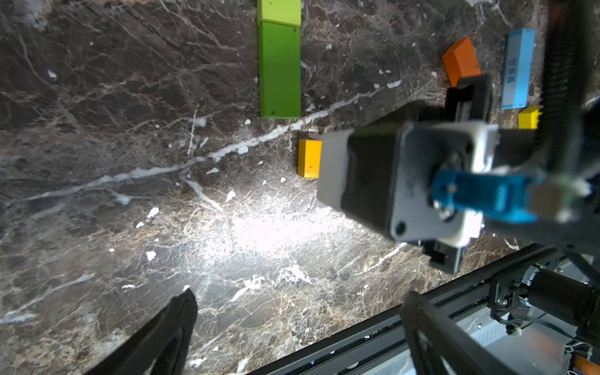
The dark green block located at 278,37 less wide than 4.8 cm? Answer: yes
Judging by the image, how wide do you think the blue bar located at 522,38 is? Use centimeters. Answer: roughly 3.2 cm
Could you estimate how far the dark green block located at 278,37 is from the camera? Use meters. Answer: roughly 0.153 m
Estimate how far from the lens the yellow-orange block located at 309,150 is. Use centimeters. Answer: roughly 17.4 cm
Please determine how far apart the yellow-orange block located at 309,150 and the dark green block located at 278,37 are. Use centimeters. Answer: roughly 8.1 cm
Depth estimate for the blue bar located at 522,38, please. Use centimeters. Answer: roughly 25.4 cm
